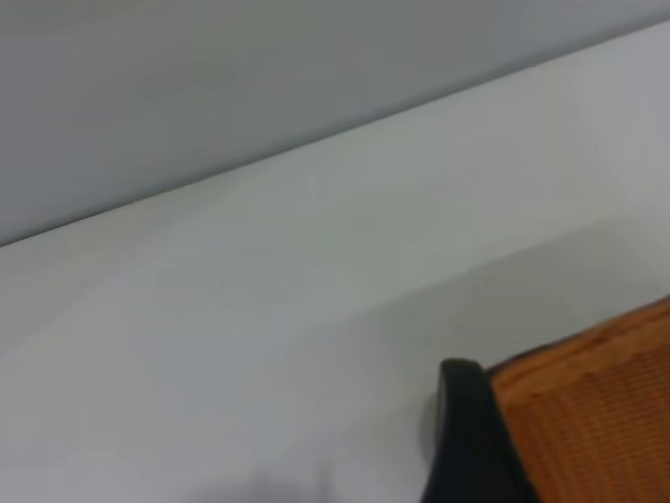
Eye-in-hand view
Question: What's the additional depth of pixel 267,459 compared with pixel 487,461 in inches? A rough figure will do.
Answer: Roughly 16 inches farther from the camera.

Question: In terms of depth, which comes first from the camera: pixel 476,449 or pixel 208,107?
Answer: Looks like pixel 476,449.

Question: How far off is pixel 104,74 from whoever took this picture in inches? A rough figure will do.
Answer: Estimated at 19 inches.

Question: Can you tell if pixel 476,442 is more than 6.4 inches away from the camera?
Answer: no

Question: Based on this photo, what's the distance between pixel 476,442 and pixel 267,459 in inches? A rough figure will do.
Answer: Roughly 17 inches in a straight line.

